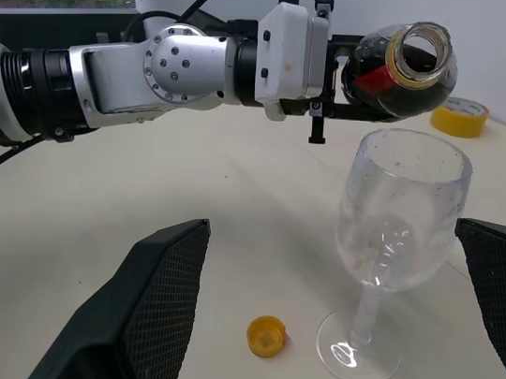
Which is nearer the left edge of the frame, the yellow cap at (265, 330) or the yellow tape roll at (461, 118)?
The yellow cap.

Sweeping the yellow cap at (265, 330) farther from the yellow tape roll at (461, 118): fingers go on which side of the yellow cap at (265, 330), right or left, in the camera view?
Right.

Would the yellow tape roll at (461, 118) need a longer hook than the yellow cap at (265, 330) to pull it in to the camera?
Yes.

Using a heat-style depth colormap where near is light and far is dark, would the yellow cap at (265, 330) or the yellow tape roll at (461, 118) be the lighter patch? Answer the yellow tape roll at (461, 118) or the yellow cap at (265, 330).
The yellow cap.

